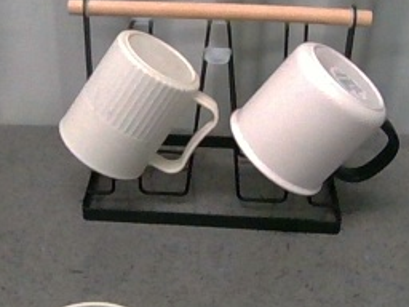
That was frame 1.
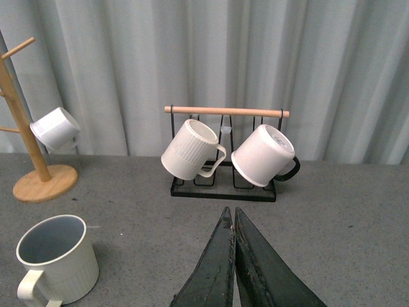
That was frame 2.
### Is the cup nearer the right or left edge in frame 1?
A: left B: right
A

